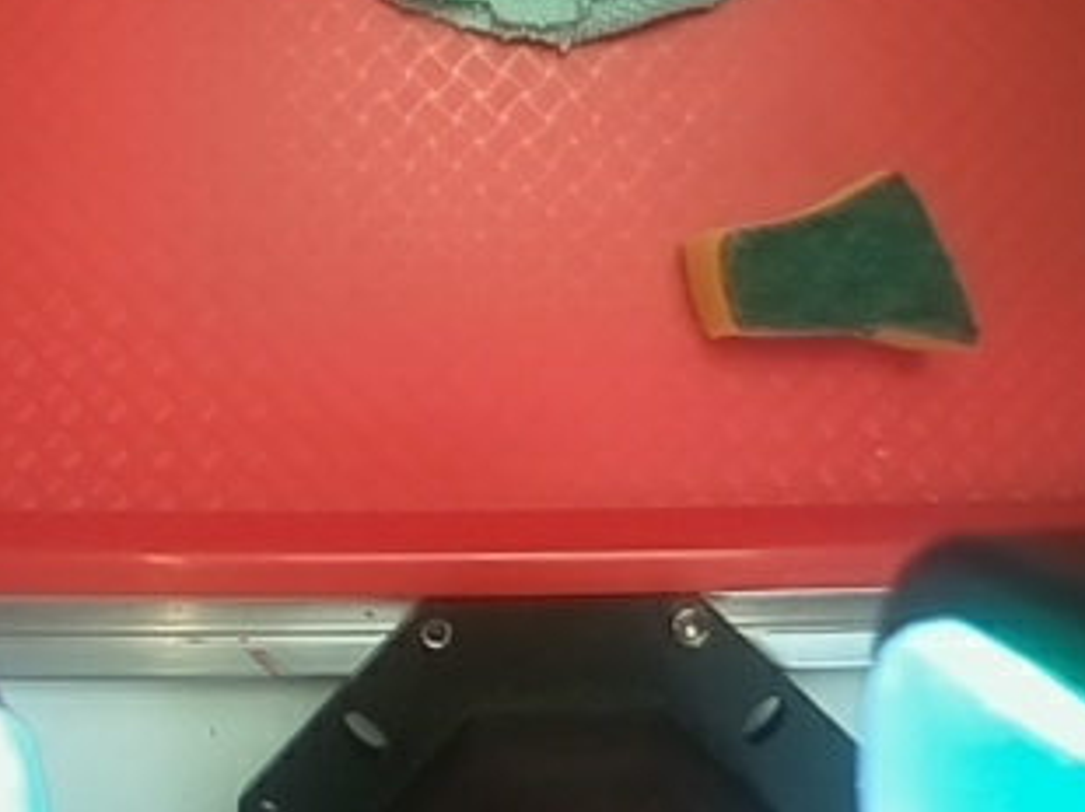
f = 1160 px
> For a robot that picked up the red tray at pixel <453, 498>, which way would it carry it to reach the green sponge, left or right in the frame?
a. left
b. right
b
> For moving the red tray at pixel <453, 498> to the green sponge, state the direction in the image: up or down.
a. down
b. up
b
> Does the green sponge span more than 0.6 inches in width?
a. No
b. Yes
b
